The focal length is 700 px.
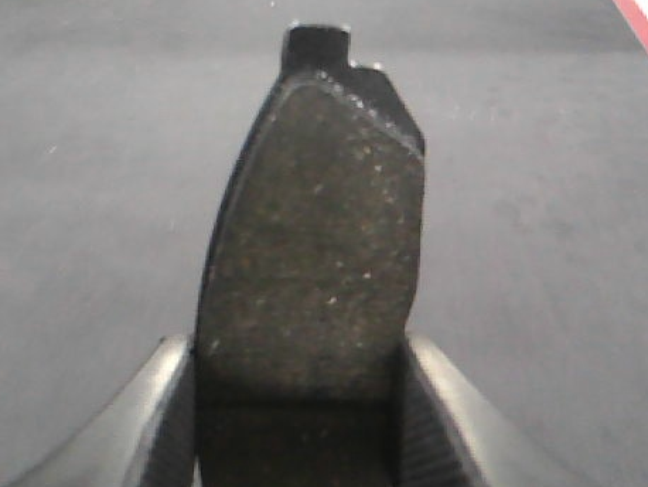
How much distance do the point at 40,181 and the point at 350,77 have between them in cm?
56.1

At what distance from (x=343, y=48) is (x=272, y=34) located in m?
0.782

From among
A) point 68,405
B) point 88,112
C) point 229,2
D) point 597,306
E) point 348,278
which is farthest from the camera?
point 229,2

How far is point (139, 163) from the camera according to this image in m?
0.638

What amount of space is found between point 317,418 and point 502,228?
18.23 inches

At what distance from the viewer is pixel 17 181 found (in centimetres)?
61.5

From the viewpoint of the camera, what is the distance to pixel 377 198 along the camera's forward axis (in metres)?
0.110

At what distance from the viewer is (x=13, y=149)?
66.0 cm

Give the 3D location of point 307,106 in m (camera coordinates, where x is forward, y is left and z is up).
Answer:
(0.112, 0.003, 0.022)

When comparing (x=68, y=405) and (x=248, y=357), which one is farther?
(x=68, y=405)

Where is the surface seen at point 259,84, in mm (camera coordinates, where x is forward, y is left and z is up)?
(758, 71, 175)

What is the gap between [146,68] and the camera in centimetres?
79.6

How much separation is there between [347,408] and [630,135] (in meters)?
0.627

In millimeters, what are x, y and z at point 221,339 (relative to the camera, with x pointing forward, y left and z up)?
(113, 17, -15)

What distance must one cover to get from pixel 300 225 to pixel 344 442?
0.037m

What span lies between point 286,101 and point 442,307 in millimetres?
393

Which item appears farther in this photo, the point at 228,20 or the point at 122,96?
the point at 228,20

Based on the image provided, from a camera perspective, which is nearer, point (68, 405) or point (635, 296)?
point (68, 405)

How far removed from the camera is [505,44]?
832 millimetres

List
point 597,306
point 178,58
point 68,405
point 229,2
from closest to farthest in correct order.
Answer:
point 68,405
point 597,306
point 178,58
point 229,2

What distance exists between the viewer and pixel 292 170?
0.109 meters

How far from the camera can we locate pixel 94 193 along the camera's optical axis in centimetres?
60.0

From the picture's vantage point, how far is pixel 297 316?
11.3 centimetres
